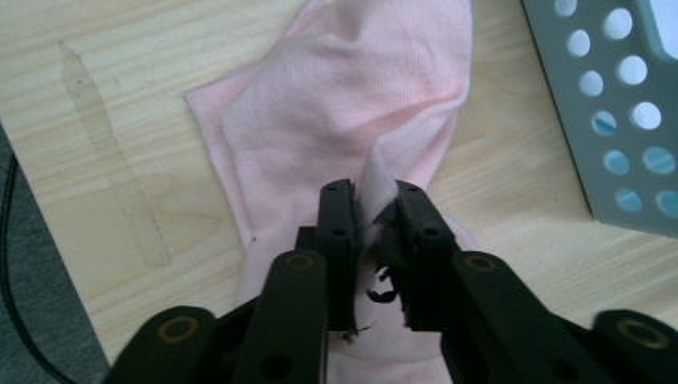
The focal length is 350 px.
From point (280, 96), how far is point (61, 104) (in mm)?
90

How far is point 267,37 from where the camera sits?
5.25 inches

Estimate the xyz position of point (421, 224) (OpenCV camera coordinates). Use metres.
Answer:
(0.019, 0.008, 0.080)

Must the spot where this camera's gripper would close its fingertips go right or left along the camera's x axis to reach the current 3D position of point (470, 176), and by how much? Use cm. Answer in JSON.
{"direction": "right", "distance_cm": 4.5}

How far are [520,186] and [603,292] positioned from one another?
0.06m

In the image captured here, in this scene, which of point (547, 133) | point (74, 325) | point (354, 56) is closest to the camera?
point (354, 56)

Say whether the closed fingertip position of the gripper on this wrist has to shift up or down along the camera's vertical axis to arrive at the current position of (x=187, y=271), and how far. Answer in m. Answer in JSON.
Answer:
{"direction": "down", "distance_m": 0.024}

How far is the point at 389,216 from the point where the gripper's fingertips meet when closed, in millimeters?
18

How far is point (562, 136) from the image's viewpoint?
0.15m

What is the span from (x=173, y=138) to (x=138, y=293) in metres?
0.06

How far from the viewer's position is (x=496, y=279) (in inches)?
2.63

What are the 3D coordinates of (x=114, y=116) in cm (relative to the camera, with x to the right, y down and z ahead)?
(-8.4, -2.8, 12.9)

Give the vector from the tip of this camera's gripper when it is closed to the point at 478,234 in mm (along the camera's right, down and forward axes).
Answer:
(49, 11, 33)

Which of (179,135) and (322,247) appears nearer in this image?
(322,247)

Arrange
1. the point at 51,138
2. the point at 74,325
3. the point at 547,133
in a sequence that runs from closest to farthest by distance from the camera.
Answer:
the point at 51,138
the point at 547,133
the point at 74,325

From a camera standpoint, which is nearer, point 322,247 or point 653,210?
point 322,247

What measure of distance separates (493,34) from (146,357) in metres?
0.16

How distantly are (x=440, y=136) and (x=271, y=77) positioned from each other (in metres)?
0.06

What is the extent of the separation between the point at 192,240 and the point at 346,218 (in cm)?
7.7

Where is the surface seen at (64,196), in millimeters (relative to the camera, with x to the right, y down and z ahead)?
(-102, 2, 128)

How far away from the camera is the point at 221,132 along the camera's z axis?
4.84 inches

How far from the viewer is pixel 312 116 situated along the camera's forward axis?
103 millimetres

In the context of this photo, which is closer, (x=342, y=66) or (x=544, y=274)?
(x=342, y=66)

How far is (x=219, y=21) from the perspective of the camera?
131mm

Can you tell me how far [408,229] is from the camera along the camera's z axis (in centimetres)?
8.3

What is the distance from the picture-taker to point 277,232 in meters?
0.11

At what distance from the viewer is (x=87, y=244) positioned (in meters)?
0.13
